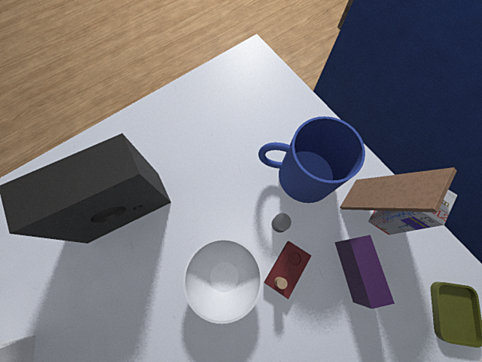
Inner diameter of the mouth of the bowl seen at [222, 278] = 9 cm
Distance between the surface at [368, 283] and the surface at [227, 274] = 17 cm
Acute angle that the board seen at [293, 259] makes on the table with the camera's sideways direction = 57°
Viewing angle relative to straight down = 18°
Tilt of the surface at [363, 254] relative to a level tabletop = 0°
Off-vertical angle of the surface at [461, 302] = 90°
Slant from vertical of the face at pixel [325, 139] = 0°
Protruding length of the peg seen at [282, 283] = 2 cm
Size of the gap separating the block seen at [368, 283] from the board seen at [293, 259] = 4 cm
